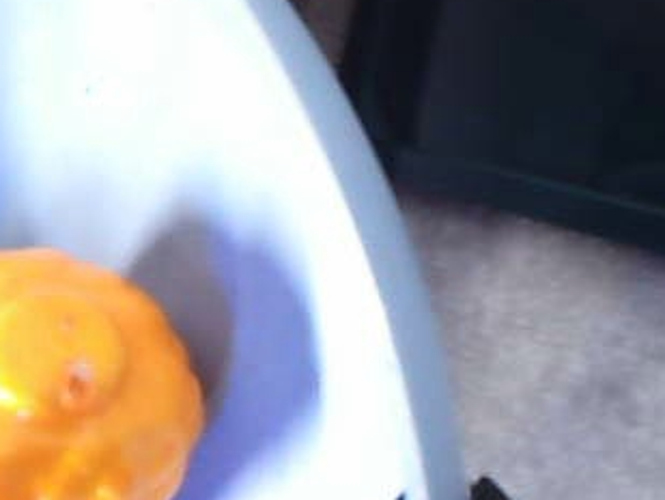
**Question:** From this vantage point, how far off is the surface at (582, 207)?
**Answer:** 9 inches

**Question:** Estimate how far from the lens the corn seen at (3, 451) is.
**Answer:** 5 inches

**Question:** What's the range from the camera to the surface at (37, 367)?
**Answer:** 5 inches

